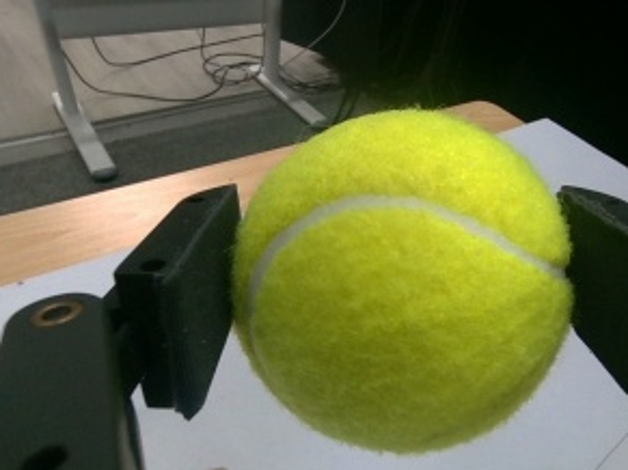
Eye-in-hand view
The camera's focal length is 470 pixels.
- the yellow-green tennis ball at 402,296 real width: 67 millimetres
